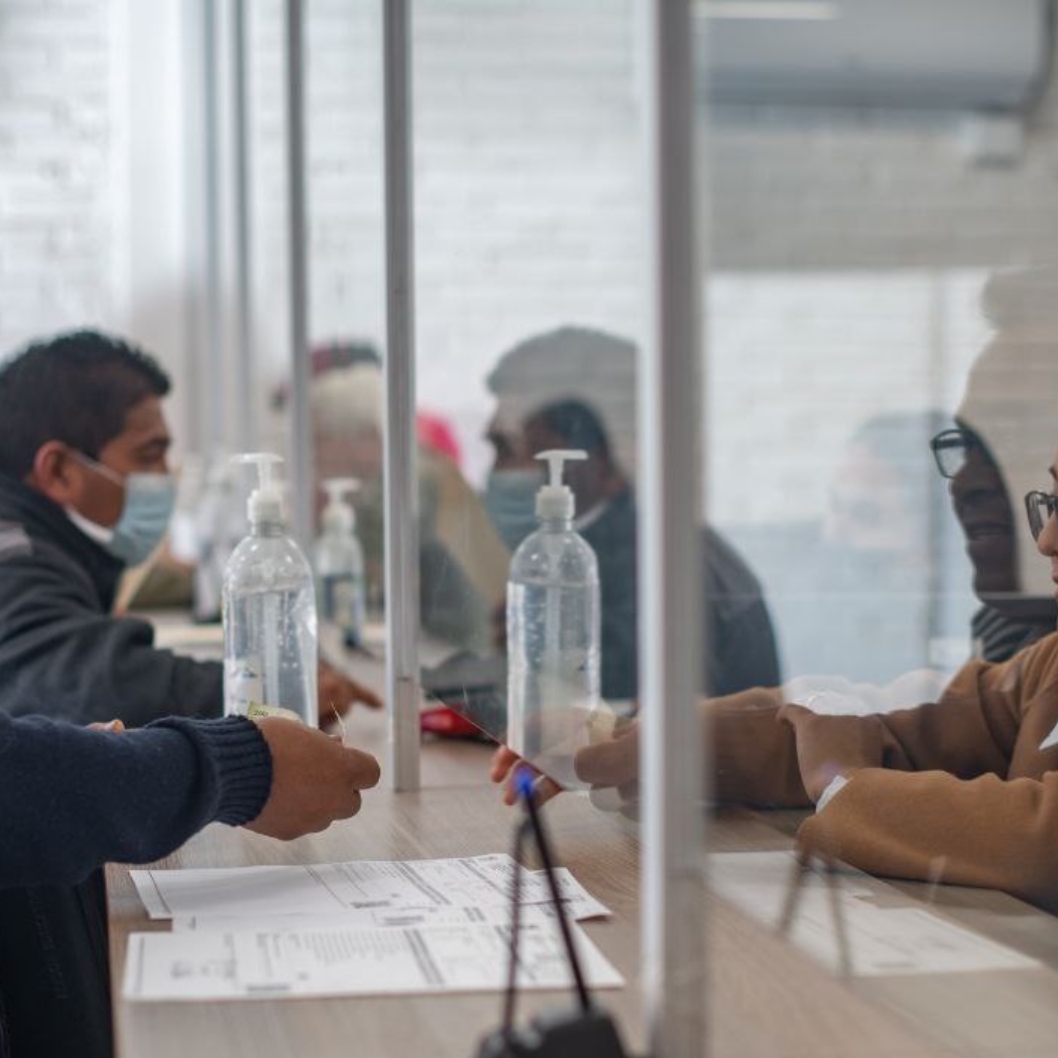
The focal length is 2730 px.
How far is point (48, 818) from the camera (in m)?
1.576
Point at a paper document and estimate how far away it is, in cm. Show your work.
Pixel: (352, 959)
Edge pixels: (129, 964), (606, 959)
Apparent size = √((606 − 129)² + (964 − 959)²) = 477 px
Actual size ≈ 27.3 cm
Distance = focal length × actual size ÷ apparent size = 2730 × 27.3 ÷ 477 = 156.2 cm
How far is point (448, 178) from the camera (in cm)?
243.6
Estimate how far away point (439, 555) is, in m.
2.490
